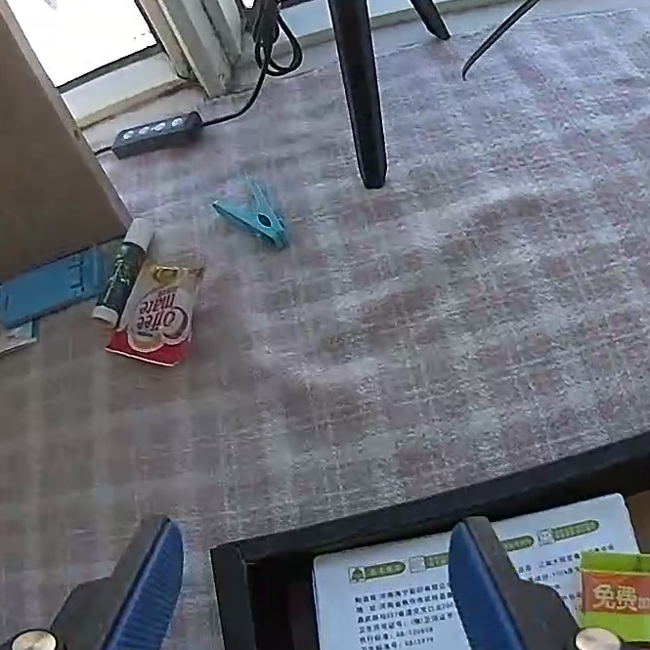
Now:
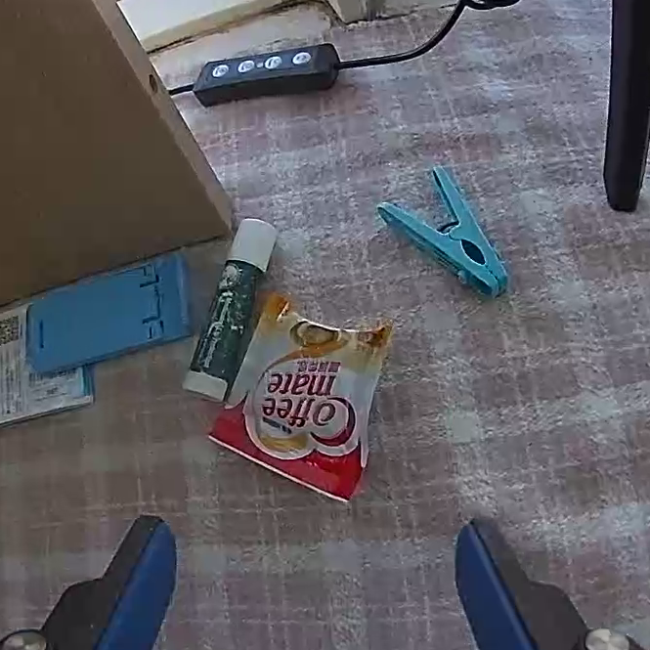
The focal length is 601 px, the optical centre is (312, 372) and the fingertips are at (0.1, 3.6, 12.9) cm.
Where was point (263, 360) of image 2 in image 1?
[138, 296]
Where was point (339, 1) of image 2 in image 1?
[206, 83]
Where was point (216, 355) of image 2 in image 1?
[111, 295]
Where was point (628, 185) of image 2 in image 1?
[374, 170]
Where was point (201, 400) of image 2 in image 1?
[101, 324]
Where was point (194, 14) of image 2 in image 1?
[115, 99]
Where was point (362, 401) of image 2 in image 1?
[191, 308]
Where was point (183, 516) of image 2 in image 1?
[87, 398]
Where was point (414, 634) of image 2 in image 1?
[224, 453]
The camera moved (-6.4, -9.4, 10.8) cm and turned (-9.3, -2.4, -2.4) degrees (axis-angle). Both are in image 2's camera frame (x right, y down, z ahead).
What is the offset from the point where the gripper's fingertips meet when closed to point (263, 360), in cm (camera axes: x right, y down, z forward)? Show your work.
Same point in image 1: (138, 296)
Lens distortion: small
Corrected for the turn = (138, 296) rotated by (9.3, 2.4, 2.4) degrees = (165, 188)
Shift in y = 188 - 360 = -172 px
Pixels from centre = 188 - 372 = -184 px
Depth = (focal length * move down - pixels from centre * move ahead) / shift = (601 * (-9.4) - (-184) * 10.8) / (-172) = (-5649.4 - (-1987.2)) / (-172) = -3662.2 / (-172) = 21.3 cm
Right of the camera = (x - centre x) * depth / focal length = (263 - 312) * 21.3 / 601 = -1.7 cm
Down from the camera = (y - centre y) * depth / focal length = (360 - 372) * 21.3 / 601 = -0.4 cm
Offset = (right, down, depth) - fingertips = (-1.7, -0.4, 21.3) - (0.1, 3.6, 12.9) = (-1.8, -4.0, 8.4) cm
If I closed now, would that point be between the fingertips? no
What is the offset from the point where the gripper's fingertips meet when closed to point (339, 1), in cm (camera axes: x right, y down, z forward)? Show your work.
Same point in image 1: (206, 83)
Lens distortion: too large to triangulate
Depth ≈ 24.8 cm
Right of the camera ≈ 1.3 cm
Down from the camera ≈ -17.8 cm
Offset = (right, down, depth) - fingertips = (1.3, -17.8, 24.8) - (0.1, 3.6, 12.9) = (1.2, -21.4, 11.9) cm
If I closed now, would that point be between the fingertips? no
